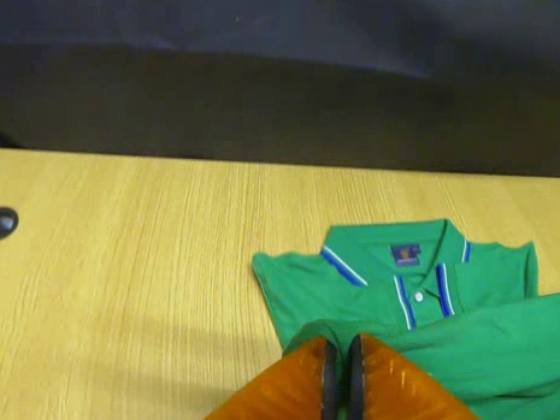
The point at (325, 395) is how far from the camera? ~4.0 in
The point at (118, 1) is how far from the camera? ~10.5 in
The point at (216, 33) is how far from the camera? ~11.7 in
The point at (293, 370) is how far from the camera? ~4.6 in
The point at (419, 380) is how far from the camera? ~4.1 in
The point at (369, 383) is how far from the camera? ~4.1 in
